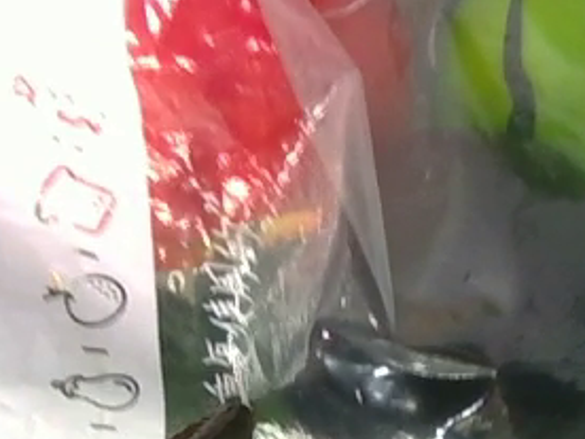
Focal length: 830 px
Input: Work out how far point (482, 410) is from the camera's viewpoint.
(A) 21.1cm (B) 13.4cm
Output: (B) 13.4cm
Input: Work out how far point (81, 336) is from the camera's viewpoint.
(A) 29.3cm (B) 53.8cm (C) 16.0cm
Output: (C) 16.0cm
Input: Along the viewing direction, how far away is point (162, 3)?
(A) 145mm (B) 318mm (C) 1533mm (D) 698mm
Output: (A) 145mm
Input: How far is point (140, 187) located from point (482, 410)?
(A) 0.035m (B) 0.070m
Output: (B) 0.070m
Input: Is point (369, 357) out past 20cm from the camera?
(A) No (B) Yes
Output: (A) No
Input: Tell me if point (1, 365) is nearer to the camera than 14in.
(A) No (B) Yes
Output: (B) Yes
